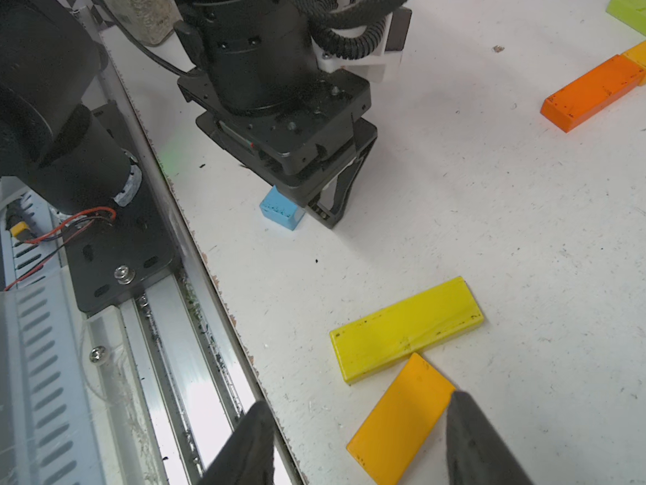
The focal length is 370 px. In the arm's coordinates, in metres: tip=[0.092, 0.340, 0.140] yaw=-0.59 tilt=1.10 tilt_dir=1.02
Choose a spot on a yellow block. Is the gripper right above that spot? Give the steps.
Yellow block: pixel (406, 329)
Going straight down, the gripper lands at: (357, 459)
Gap right in the image: about 0.031 m
Gap up in the image: about 0.060 m
Image right, in the arm's axes = (cos(yaw), sin(yaw)) = (cos(-0.59), sin(-0.59)) = (0.831, -0.556)
Image up, in the arm's axes = (-sin(yaw), cos(yaw)) = (0.556, 0.831)
Move = gap right * image right + gap up * image up = 0.031 * (0.831, -0.556) + 0.060 * (0.556, 0.831) = (0.059, 0.033) m
Goal = tip + move = (0.092, 0.340) + (0.059, 0.033) = (0.151, 0.373) m
Distance to move = sqrt(0.059^2 + 0.033^2) = 0.068 m
Lined up (within 0.02 m)? 0.068 >= 0.02, so no
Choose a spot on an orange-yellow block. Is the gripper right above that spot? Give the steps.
Orange-yellow block: pixel (403, 421)
Going straight down, the gripper lands at: (357, 459)
Gap right in the image: about 0.024 m
Gap up in the image: about 0.016 m
Image right, in the arm's axes = (cos(yaw), sin(yaw)) = (cos(-0.59), sin(-0.59)) = (0.831, -0.556)
Image up, in the arm's axes = (-sin(yaw), cos(yaw)) = (0.556, 0.831)
Move = gap right * image right + gap up * image up = 0.024 * (0.831, -0.556) + 0.016 * (0.556, 0.831) = (0.029, 0.000) m
Goal = tip + move = (0.092, 0.340) + (0.029, 0.000) = (0.121, 0.340) m
Distance to move = sqrt(0.029^2 + 0.000^2) = 0.029 m
Lined up (within 0.02 m)? 0.029 >= 0.02, so no
